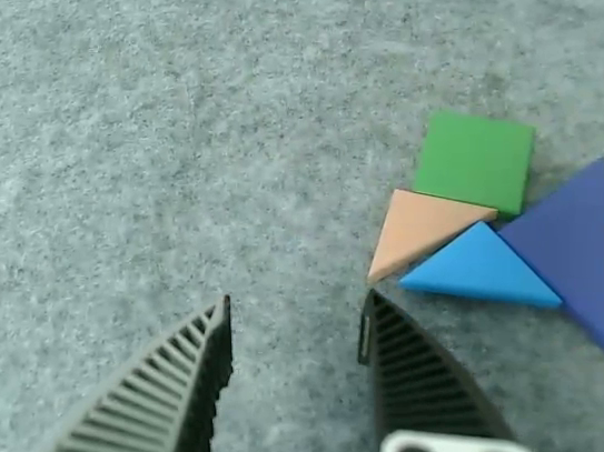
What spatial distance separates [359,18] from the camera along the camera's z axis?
21.1 centimetres

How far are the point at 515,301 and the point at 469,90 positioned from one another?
0.083 m

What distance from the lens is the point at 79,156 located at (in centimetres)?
21.2

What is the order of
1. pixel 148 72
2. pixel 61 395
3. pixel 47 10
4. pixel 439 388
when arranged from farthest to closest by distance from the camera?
pixel 47 10 → pixel 148 72 → pixel 61 395 → pixel 439 388

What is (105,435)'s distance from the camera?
0.083m

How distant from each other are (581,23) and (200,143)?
0.495 ft

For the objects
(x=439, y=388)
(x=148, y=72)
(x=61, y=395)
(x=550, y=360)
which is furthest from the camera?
(x=148, y=72)

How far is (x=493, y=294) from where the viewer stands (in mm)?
149

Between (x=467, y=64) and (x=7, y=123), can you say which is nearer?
(x=467, y=64)

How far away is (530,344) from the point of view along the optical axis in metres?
0.151

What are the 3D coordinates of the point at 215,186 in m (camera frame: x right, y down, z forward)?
(-0.034, -0.016, 0.193)

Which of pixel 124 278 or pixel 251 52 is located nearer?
pixel 124 278

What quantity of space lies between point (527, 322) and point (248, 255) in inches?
3.61

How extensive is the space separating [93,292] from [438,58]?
159mm

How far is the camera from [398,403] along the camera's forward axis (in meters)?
0.092

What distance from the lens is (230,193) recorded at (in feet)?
0.626

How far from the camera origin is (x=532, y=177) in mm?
172

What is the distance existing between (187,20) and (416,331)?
0.605 ft

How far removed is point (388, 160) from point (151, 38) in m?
0.128

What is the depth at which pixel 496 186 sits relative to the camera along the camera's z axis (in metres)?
0.163

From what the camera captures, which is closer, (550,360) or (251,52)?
(550,360)

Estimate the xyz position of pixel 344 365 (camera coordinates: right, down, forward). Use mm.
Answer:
(13, 44, 157)

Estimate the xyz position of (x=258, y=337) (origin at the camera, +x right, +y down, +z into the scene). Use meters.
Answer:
(-0.014, 0.037, 0.165)
